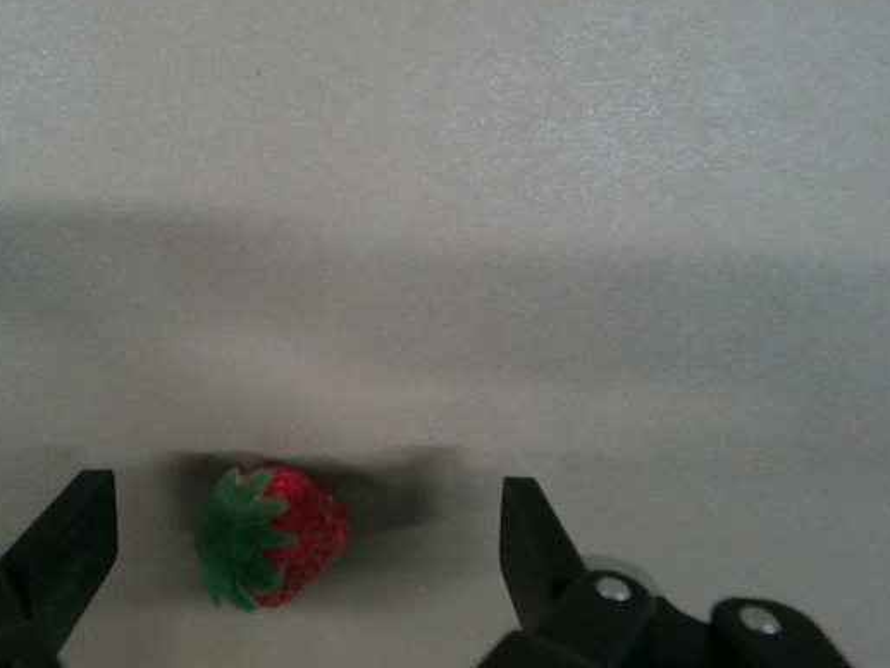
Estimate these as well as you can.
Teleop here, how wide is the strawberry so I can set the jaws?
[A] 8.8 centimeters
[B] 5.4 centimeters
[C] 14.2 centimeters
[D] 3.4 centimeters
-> [D] 3.4 centimeters
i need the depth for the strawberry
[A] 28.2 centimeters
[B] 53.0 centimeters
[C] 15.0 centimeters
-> [C] 15.0 centimeters
